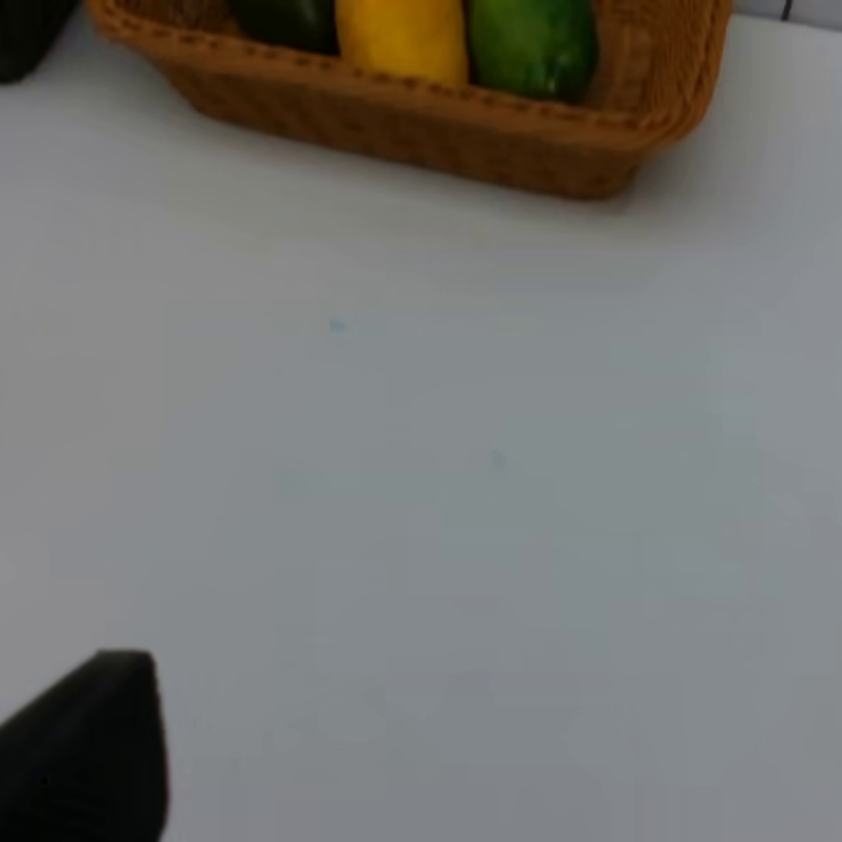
Aim at the yellow mango at [390, 35] image vertical direction: Up
the yellow mango at [390, 35] side-to-side offset: Left by 5.3 cm
Euclidean distance to the green fruit at [535, 48] from fingertips: 43.6 cm
the yellow mango at [390, 35] camera distance: 50.0 cm
